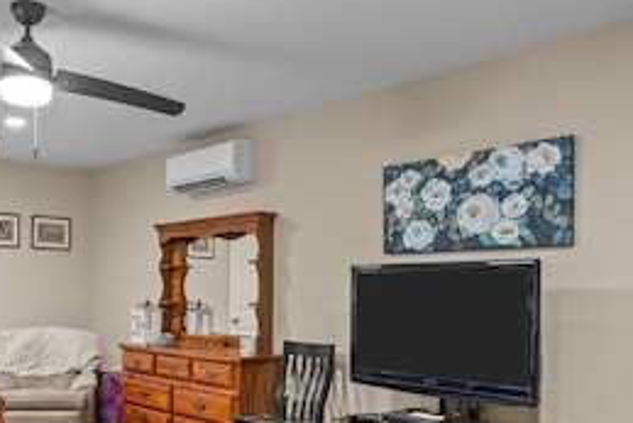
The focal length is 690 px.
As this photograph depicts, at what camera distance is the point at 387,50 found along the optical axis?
3.78 meters

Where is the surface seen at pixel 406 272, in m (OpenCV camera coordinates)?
(0.44, 0.34, 3.77)

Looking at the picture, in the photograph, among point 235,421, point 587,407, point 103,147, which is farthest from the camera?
point 103,147

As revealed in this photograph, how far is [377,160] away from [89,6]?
6.66 feet

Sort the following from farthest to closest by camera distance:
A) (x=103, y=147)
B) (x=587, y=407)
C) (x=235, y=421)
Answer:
(x=103, y=147), (x=235, y=421), (x=587, y=407)

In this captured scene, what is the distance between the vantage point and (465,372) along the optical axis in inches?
138

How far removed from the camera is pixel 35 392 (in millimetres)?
4973

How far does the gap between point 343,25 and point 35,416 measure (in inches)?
140

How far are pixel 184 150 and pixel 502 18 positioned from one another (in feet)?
9.69

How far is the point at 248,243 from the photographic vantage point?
505 cm

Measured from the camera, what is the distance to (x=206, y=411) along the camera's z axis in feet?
15.0

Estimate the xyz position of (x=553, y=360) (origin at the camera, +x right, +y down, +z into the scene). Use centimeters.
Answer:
(109, 74, 356)

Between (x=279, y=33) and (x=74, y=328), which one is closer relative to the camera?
(x=279, y=33)

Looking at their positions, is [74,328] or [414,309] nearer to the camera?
[414,309]

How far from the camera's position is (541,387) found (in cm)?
352

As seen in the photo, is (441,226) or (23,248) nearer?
(441,226)

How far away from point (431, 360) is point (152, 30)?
211cm

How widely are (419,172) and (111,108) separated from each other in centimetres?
196

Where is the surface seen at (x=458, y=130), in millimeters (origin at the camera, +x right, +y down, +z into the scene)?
(706, -400, 4052)

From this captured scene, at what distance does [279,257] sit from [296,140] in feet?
2.63

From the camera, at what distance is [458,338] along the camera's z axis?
355 cm

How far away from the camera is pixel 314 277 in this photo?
465 centimetres

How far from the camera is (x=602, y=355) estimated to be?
343cm
